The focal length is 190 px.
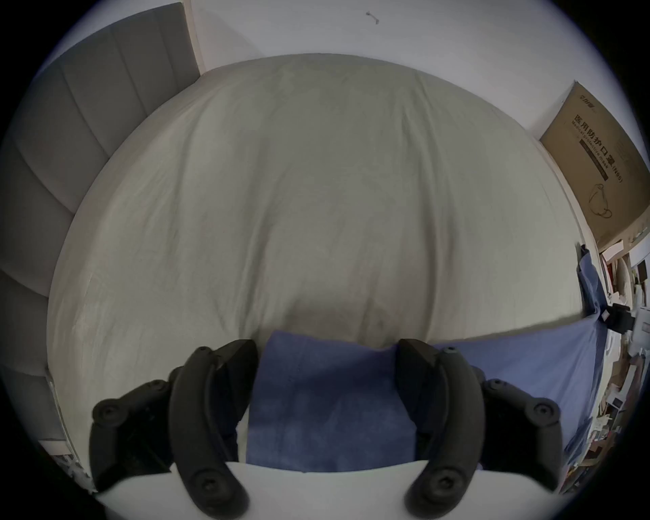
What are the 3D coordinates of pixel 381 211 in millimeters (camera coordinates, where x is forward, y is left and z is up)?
(122, -37, 33)

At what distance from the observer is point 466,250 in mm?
115

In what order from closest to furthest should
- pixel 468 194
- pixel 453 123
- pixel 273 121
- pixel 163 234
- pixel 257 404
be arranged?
pixel 257 404 → pixel 163 234 → pixel 468 194 → pixel 273 121 → pixel 453 123

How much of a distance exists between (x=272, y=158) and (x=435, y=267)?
0.478 feet

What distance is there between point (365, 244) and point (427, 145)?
14.8cm

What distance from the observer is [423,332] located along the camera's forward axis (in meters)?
0.093

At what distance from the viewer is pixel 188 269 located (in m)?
0.102

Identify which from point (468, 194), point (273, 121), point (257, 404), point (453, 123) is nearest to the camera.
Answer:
point (257, 404)

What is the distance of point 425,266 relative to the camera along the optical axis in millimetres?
109

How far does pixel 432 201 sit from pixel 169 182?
229 mm

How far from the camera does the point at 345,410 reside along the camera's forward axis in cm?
7.9

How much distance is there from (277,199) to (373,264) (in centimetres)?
7.5

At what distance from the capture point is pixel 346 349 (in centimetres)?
9.0

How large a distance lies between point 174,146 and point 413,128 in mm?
281

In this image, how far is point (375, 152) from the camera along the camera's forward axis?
14.7 cm

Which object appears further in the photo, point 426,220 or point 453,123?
point 453,123

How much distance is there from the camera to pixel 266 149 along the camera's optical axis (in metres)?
0.144

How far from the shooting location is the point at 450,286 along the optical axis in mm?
104

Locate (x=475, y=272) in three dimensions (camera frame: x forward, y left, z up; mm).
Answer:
(109, -105, -8)

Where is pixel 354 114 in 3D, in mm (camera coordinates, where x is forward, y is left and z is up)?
(175, -33, 165)

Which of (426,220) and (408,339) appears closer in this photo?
(408,339)

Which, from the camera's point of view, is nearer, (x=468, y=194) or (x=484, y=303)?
(x=484, y=303)

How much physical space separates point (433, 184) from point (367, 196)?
0.212 feet
